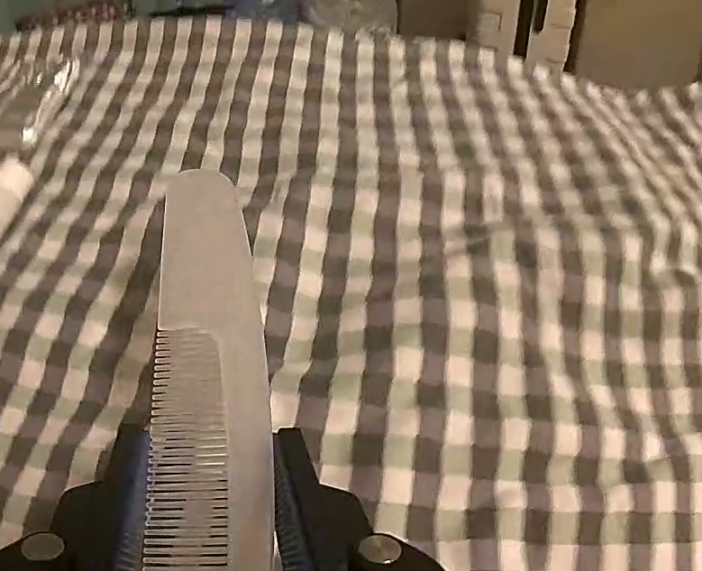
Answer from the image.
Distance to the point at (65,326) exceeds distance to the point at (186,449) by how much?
approximately 6.6 centimeters

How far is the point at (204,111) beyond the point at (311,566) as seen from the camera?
approximately 18.9 centimeters

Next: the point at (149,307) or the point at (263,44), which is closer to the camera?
the point at (149,307)

